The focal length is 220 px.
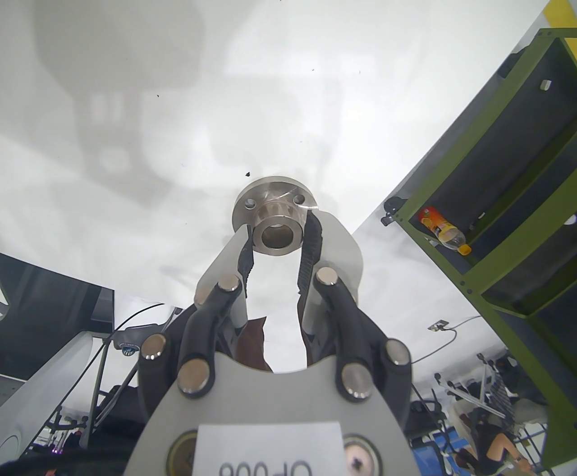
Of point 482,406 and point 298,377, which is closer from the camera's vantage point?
point 298,377

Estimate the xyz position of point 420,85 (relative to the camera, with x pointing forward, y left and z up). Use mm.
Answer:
(106, -73, 75)

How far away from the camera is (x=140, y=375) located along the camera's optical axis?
0.06 metres

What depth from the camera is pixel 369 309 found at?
1267 millimetres

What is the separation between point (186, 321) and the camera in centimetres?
7.6

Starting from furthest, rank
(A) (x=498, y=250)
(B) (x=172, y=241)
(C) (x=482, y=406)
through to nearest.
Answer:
(C) (x=482, y=406), (A) (x=498, y=250), (B) (x=172, y=241)

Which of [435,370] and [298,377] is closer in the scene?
[298,377]

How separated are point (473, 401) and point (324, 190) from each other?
3.08 metres

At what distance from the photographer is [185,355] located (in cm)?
6.1

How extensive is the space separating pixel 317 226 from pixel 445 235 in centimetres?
76.9

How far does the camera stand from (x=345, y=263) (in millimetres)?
95

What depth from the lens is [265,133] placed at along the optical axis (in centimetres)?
11.6

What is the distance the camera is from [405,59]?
99mm

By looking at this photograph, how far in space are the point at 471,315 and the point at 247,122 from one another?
2.09 m

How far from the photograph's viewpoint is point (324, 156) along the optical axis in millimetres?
125

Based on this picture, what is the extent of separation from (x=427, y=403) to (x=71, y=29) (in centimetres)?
358.9

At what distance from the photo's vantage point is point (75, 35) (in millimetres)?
86

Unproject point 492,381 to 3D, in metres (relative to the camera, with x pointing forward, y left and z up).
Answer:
(1.974, -2.175, -1.551)

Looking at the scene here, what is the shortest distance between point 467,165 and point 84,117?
2.949ft

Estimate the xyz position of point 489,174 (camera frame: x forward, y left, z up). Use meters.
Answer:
(0.679, -0.706, 0.186)

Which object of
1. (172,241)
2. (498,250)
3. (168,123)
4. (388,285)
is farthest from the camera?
(388,285)

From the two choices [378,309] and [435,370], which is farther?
[435,370]

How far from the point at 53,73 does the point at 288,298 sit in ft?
0.68
